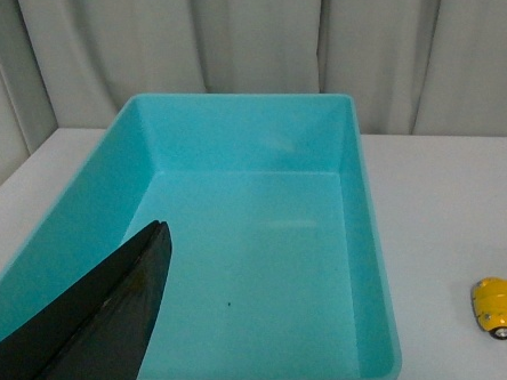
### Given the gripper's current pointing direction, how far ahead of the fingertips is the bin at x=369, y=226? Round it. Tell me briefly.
Around 16cm forward.

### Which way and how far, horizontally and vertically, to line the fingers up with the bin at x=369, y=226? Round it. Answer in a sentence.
Slide 4cm right and 15cm down.

